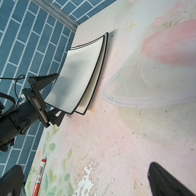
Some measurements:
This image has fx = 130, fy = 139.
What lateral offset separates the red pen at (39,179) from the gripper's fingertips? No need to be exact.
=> Estimate: 15 centimeters left.
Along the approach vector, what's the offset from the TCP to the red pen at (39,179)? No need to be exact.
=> 22 centimeters.
